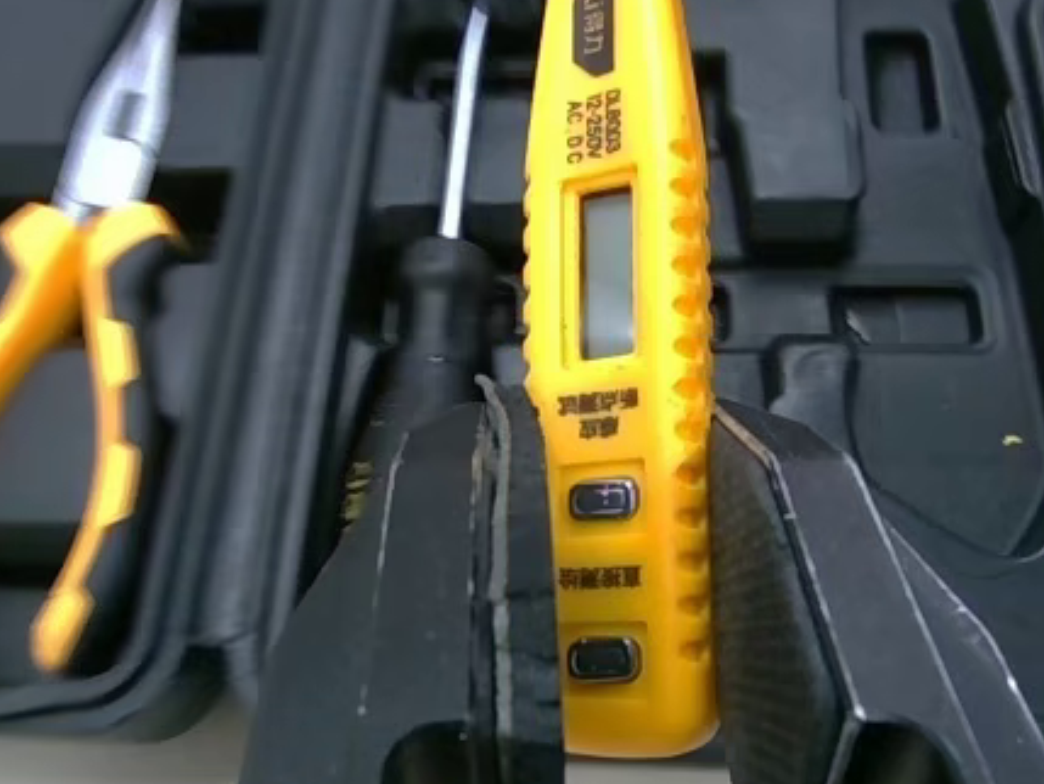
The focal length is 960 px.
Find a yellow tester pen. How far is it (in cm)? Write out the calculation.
Position in the image: (619, 271)
Edge pixels: (526, 331), (708, 330)
Apparent size = sqrt((708 - 526)^2 + (331 - 330)^2) = 182 px
Physical size ≈ 1.9 cm
Depth = focal length * physical size / apparent size = 960 * 1.9 / 182 = 10.0 cm
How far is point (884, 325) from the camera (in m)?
0.181
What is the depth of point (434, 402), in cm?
16.2
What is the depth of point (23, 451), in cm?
17.1
